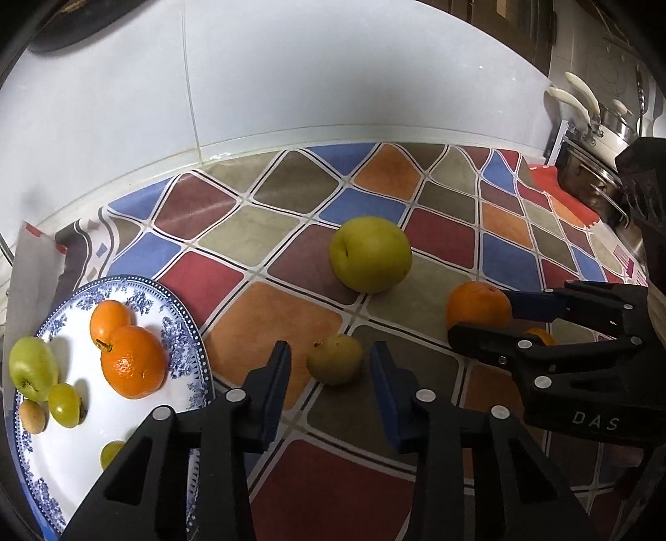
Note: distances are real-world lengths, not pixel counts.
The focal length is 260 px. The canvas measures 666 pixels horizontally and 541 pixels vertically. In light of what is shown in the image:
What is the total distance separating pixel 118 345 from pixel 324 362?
10.8cm

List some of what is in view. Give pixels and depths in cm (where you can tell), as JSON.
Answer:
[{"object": "white tiled wall", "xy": [291, 83], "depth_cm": 20.0}, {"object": "large yellow-green fruit", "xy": [370, 254], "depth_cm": 14.1}, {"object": "blue-patterned plate", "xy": [187, 333], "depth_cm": 13.0}, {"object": "small brownish-green fruit", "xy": [335, 360], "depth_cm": 11.6}, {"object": "green apple", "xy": [33, 366]}]

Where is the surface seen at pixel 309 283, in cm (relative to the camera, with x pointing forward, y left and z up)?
(17.4, 1.4, -0.1)

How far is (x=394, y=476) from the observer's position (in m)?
0.094

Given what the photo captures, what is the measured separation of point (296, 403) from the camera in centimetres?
12.0

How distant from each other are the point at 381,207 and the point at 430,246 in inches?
2.65

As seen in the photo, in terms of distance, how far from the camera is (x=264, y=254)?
0.192 meters

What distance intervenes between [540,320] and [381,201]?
186mm

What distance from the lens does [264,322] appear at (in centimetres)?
15.2

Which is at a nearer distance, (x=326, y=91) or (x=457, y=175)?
(x=326, y=91)

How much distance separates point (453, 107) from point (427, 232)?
23.4 centimetres

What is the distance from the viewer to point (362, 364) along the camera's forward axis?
0.136 m

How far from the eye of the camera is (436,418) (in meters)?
0.066

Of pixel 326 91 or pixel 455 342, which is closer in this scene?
pixel 455 342

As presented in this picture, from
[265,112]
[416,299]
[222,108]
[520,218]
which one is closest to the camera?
[416,299]

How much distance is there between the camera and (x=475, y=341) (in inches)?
4.57

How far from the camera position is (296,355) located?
0.138m

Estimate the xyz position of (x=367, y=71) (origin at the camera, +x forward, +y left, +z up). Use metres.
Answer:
(0.212, -0.042, 0.236)
